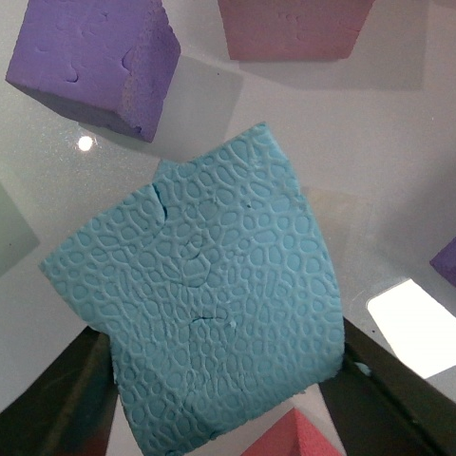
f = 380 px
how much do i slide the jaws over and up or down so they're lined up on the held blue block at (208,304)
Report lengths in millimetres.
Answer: left by 2 millimetres, then up by 15 millimetres
